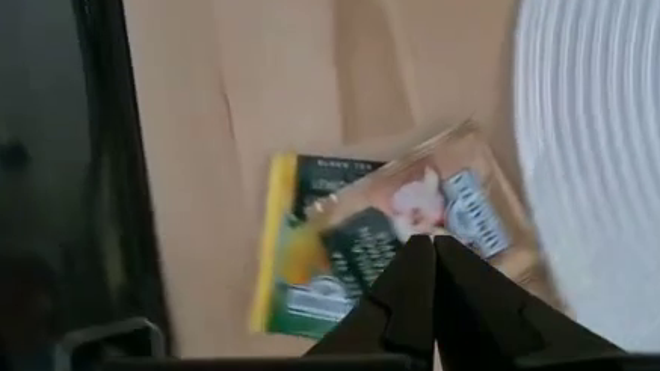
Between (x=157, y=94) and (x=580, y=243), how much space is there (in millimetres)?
202

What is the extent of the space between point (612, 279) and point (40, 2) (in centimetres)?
31.3

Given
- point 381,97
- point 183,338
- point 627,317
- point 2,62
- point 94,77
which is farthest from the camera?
point 2,62

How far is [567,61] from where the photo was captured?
0.170 m

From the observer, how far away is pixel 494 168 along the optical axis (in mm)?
180

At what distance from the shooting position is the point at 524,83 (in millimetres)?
177

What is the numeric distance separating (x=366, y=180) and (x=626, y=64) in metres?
0.107

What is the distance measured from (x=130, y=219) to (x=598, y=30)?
22.0 cm

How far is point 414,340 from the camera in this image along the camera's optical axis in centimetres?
6.0

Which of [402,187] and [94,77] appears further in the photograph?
[94,77]

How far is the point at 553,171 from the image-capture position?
0.559 feet

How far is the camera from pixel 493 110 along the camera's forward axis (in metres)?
0.181

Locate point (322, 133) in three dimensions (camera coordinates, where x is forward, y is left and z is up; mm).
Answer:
(210, 2, 22)

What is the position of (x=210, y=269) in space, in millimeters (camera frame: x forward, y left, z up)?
(229, 52, -37)

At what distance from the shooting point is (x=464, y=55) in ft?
0.614

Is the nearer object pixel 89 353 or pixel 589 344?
pixel 589 344

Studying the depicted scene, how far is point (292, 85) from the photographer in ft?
0.715
